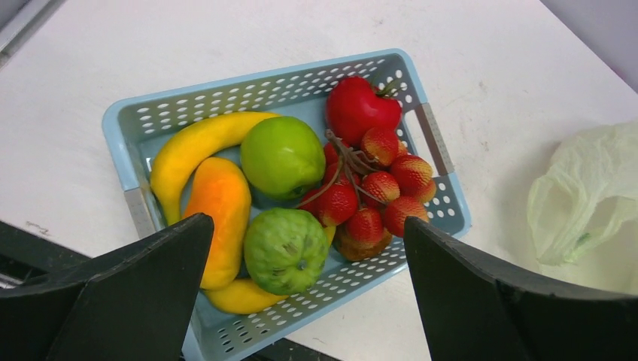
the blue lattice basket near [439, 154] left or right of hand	right
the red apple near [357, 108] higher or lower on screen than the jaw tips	higher
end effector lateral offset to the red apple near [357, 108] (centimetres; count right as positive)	4
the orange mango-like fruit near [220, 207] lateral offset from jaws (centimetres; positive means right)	-8
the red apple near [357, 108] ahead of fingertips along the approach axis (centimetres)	19
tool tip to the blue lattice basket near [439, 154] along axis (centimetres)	16
